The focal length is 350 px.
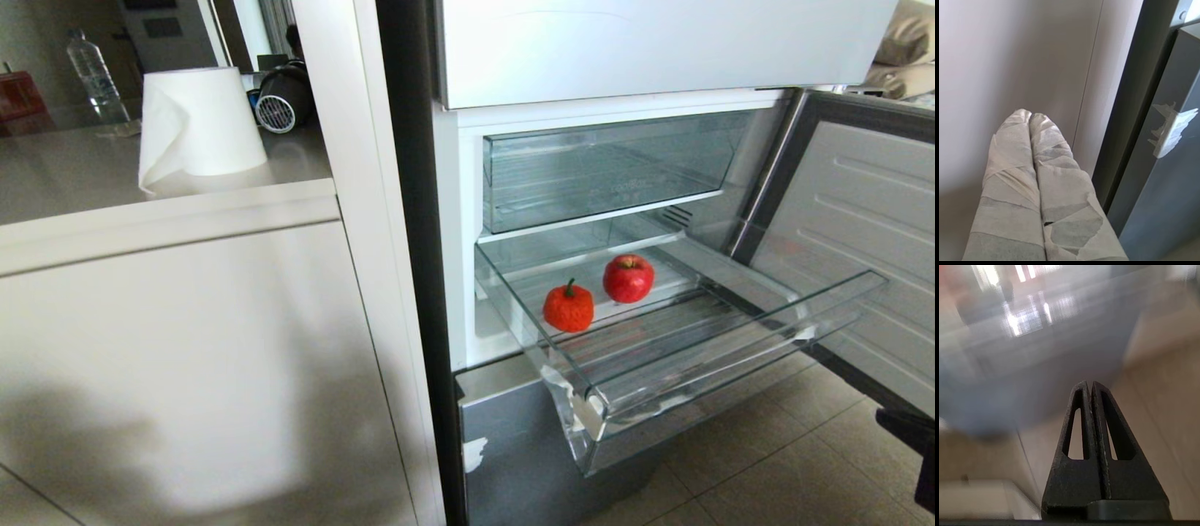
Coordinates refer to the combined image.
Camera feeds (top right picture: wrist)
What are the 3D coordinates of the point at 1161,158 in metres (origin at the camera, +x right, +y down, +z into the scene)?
(0.141, 0.045, 0.590)

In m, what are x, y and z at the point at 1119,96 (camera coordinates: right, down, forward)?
(0.079, -0.056, 0.611)

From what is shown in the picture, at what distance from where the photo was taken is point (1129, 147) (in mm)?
637

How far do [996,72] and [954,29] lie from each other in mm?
77

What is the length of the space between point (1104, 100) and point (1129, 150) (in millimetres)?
131

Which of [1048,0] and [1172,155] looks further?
[1172,155]

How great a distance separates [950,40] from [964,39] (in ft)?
0.051

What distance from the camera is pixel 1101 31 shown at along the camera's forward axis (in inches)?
17.81

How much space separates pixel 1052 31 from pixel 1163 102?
0.219m

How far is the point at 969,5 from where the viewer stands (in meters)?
0.317

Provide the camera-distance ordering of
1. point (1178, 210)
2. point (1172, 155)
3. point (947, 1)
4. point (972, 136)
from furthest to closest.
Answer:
1. point (1178, 210)
2. point (1172, 155)
3. point (972, 136)
4. point (947, 1)

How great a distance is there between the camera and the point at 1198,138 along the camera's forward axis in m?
0.617

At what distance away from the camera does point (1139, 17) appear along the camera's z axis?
0.515m

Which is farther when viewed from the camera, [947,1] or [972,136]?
[972,136]

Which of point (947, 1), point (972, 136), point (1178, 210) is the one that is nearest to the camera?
point (947, 1)

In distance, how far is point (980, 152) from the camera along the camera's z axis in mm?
452

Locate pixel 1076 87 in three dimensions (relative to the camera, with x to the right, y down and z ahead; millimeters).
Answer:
(7, -59, 491)

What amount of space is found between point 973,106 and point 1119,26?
21.3 cm

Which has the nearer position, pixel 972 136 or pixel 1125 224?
pixel 972 136

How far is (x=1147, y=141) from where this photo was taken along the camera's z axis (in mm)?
593

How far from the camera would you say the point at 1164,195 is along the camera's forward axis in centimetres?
72.0

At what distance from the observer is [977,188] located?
1.630 feet

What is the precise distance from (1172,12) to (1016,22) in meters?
0.222
